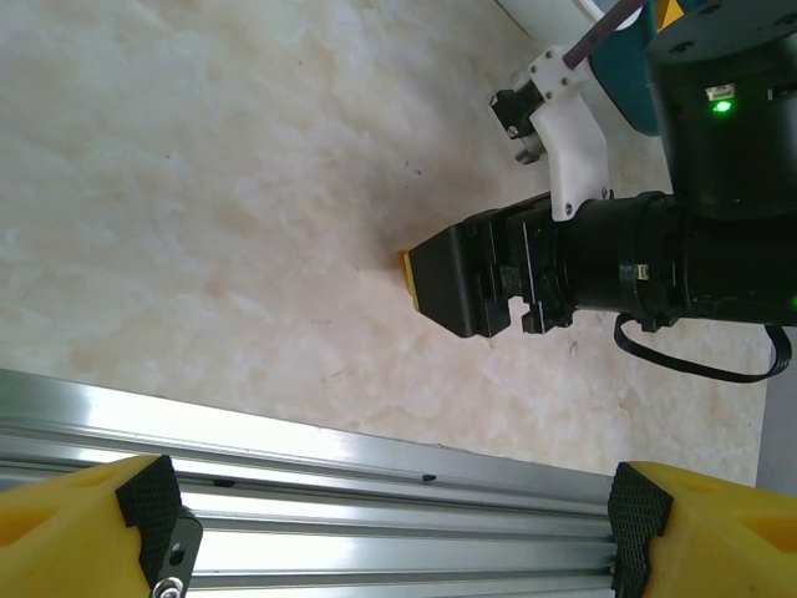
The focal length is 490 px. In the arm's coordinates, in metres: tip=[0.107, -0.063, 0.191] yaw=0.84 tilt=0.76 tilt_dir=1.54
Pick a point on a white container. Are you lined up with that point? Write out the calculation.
White container: at (552, 21)
Spot straight below the gripper: (175, 372)
Offset right in the image: about 0.258 m
Offset up in the image: about 0.250 m
Image right, in the arm's axes = (cos(yaw), sin(yaw)) = (cos(0.84), sin(0.84)) = (0.667, 0.745)
Image up, in the arm's axes = (-sin(yaw), cos(yaw)) = (-0.745, 0.667)
Move = offset right * image right + offset up * image up = 0.258 * (0.667, 0.745) + 0.250 * (-0.745, 0.667) = (-0.014, 0.359) m
Goal = tip + move = (0.107, -0.063) + (-0.014, 0.359) = (0.093, 0.296) m
Length of the move = sqrt((-0.014)^2 + 0.359^2) = 0.359 m
Lined up (within 0.02 m)? 0.359 >= 0.02, so no
